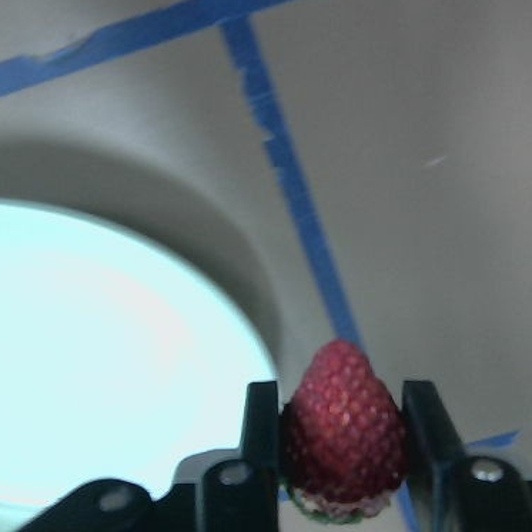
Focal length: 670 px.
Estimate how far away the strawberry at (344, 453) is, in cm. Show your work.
True span ≈ 3.7 cm
Opposite edges: (344, 340), (344, 524)
Span in the image = 524 - 340 = 184 px
Depth = focal length · true span / span in the image = 670 · 3.7 / 184 = 13.5 cm
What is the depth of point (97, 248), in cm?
22.5
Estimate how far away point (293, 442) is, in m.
0.137
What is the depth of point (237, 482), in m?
0.107
